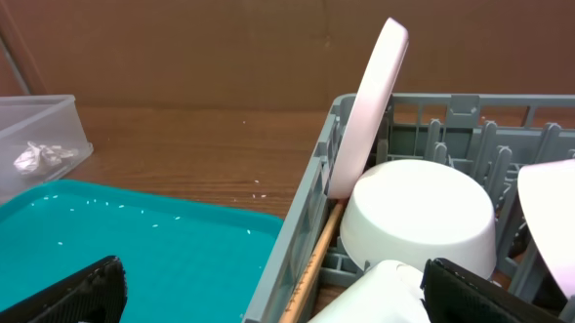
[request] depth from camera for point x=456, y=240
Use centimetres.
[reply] 20.6 centimetres
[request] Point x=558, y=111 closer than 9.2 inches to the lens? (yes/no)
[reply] no
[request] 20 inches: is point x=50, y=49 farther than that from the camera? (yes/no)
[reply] yes
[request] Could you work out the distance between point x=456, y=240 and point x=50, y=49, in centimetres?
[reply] 95.9 centimetres
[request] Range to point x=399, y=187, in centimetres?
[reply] 24.7 centimetres
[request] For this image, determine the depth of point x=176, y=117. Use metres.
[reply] 0.676 metres
